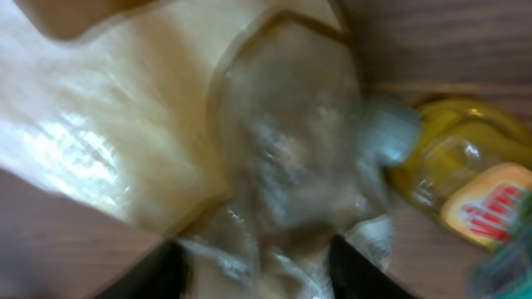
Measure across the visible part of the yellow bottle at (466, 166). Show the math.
Real span ≈ 5.8 cm
Edges: (442, 222), (493, 107)
Span in pixels = √((493 - 442)² + (222 - 107)²) = 126 px
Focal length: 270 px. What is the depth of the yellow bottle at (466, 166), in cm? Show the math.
Depth = focal length · real span / span in pixels = 270 · 5.8 / 126 = 12.4 cm
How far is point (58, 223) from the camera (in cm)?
28.5
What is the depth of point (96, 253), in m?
0.30
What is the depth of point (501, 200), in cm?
11.1
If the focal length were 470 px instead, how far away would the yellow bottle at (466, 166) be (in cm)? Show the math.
Depth = focal length · real span / span in pixels = 470 · 5.8 / 126 = 21.6 cm
